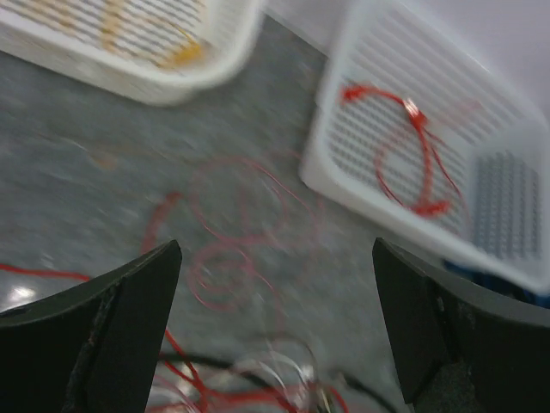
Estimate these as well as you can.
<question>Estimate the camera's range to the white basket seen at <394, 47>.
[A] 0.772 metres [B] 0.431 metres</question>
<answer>B</answer>
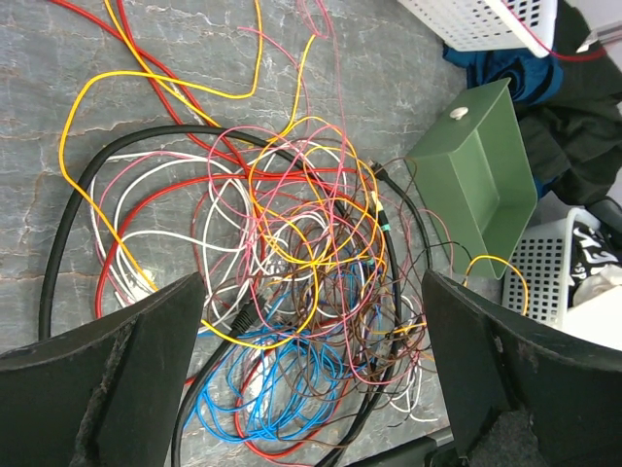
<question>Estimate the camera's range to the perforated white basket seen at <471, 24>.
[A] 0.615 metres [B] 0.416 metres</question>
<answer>B</answer>
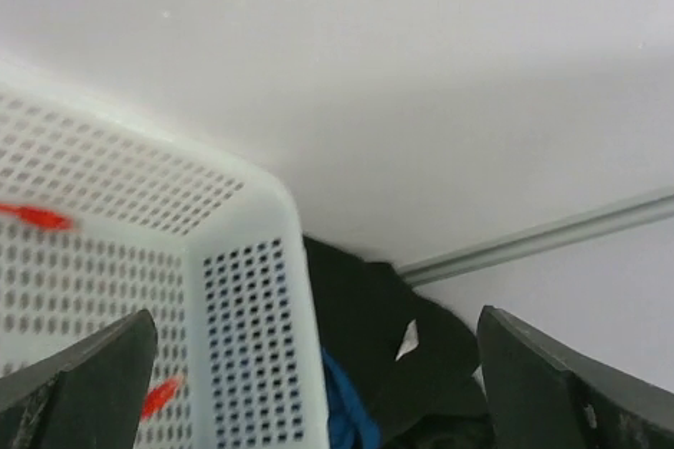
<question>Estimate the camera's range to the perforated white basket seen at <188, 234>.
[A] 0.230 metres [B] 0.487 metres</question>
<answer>B</answer>
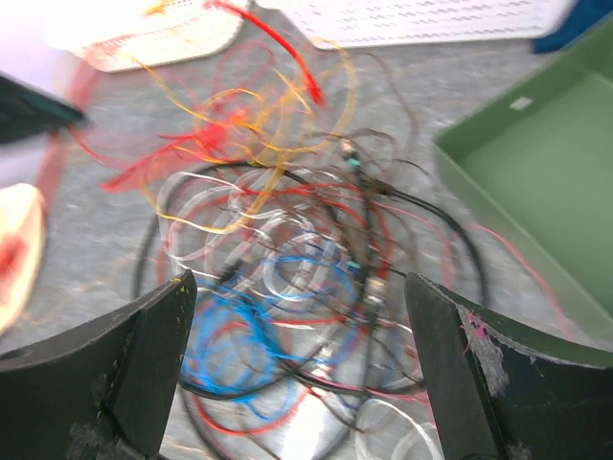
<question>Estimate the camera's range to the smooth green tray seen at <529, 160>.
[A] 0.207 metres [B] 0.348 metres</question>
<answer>B</answer>
